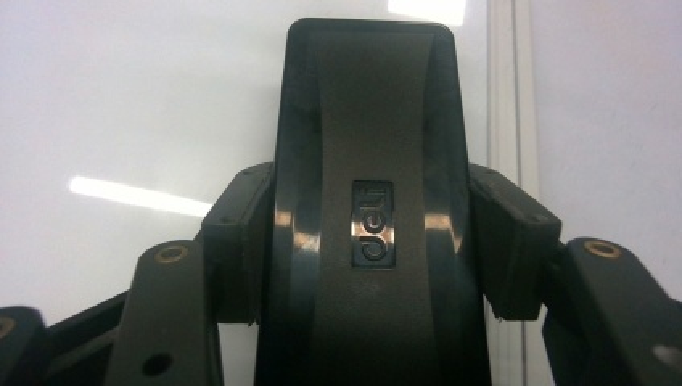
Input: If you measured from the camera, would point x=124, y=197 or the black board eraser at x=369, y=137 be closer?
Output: the black board eraser at x=369, y=137
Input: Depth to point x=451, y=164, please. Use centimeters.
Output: approx. 8.5 centimeters
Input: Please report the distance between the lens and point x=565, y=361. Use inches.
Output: approx. 2.5 inches
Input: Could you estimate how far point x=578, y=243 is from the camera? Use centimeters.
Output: approx. 6.7 centimeters
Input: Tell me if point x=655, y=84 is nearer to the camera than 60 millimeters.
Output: no
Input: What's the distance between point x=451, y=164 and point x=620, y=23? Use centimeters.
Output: approx. 14.9 centimeters
